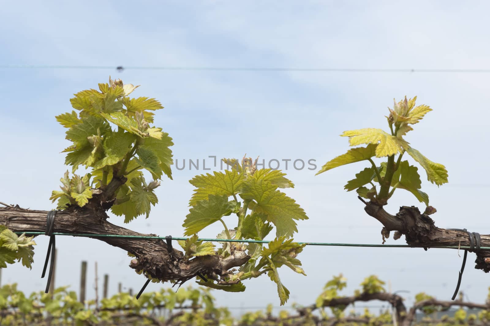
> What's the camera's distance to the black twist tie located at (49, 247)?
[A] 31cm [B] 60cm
B
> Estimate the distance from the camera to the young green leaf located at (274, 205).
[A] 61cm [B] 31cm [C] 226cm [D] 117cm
A
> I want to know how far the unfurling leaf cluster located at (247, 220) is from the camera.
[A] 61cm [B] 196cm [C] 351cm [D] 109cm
A
